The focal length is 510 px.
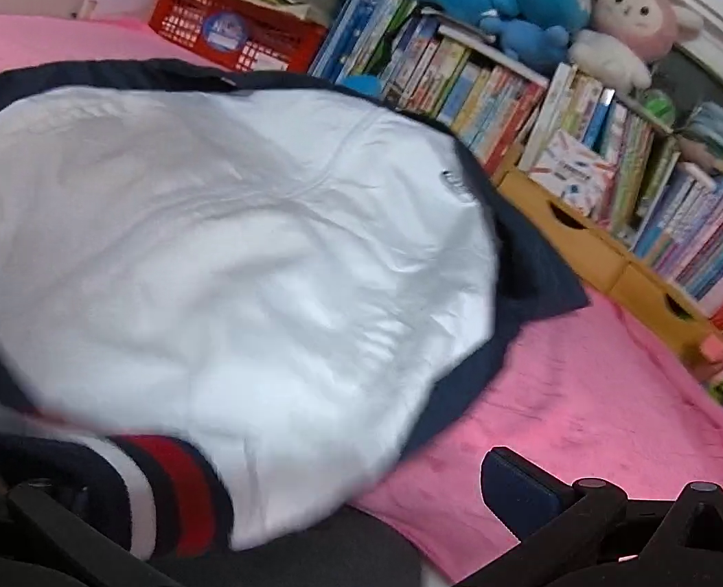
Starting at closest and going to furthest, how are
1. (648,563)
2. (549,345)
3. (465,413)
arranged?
(648,563), (465,413), (549,345)

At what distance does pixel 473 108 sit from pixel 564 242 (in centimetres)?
26.2

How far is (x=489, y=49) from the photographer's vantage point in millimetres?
752

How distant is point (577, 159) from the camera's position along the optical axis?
735mm

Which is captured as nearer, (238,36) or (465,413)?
(465,413)

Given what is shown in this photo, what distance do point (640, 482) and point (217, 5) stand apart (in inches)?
37.40

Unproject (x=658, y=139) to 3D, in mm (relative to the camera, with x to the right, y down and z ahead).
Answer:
(501, -263, 736)

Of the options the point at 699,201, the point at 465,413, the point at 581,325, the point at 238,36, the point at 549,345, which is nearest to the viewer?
the point at 465,413

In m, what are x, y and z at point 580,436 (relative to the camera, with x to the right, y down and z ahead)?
(0.164, 0.103, 0.347)

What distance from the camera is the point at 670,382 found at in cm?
59.6

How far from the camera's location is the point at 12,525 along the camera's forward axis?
0.210ft

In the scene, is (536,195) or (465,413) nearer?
(465,413)

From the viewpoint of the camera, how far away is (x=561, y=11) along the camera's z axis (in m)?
0.697

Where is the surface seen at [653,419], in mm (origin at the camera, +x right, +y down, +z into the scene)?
(302, 123, 457)

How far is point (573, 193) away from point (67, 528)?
0.810m

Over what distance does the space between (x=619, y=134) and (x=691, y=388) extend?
423 millimetres

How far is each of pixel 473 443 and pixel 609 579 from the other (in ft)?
0.755

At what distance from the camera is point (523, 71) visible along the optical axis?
74.1 centimetres

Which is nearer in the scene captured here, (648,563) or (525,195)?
(648,563)

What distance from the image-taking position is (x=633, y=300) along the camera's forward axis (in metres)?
0.740

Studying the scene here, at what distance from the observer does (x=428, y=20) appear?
2.509 ft

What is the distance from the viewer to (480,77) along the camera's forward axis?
785 mm
